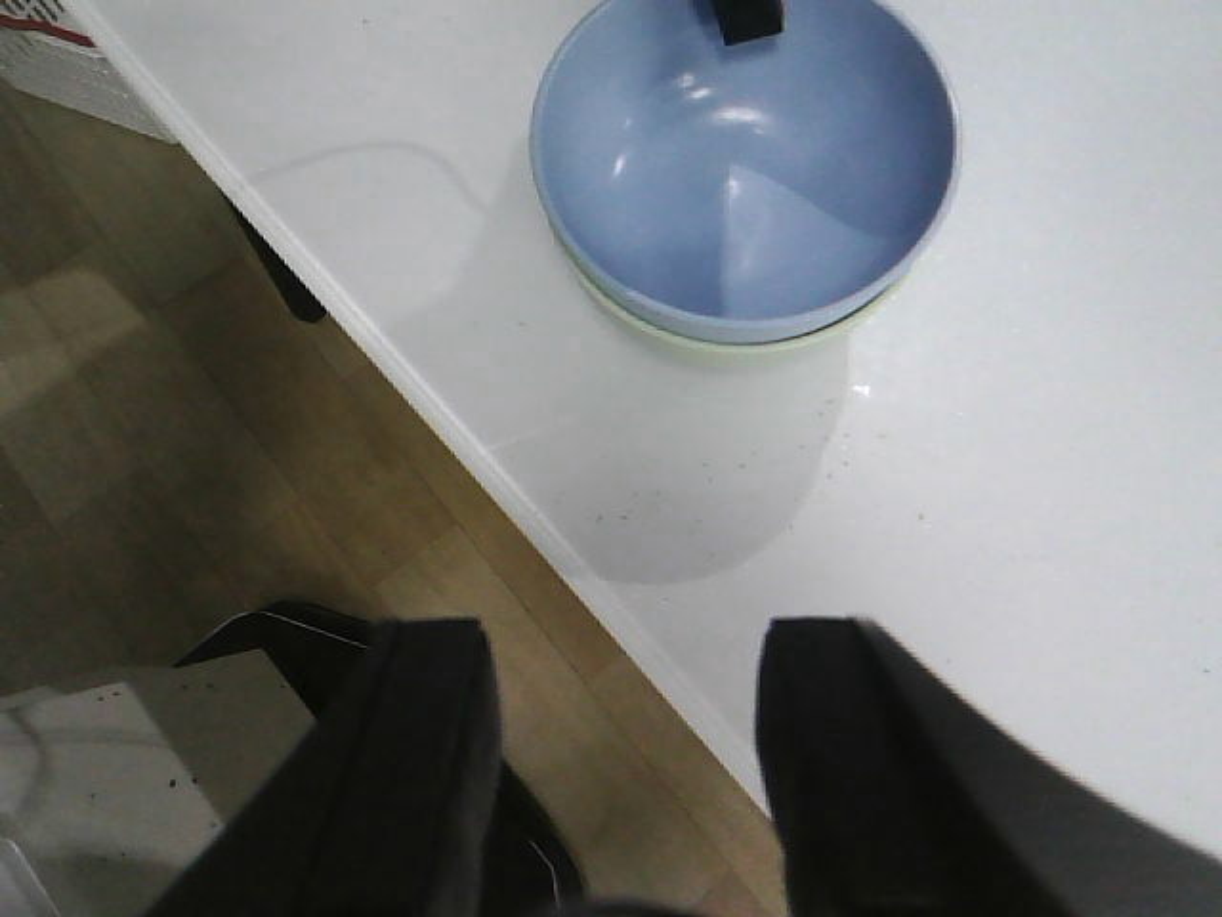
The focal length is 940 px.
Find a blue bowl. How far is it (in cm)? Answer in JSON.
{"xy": [745, 190], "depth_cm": 36.9}
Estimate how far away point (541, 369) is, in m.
0.367
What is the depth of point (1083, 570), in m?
0.337
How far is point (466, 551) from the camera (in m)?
1.183
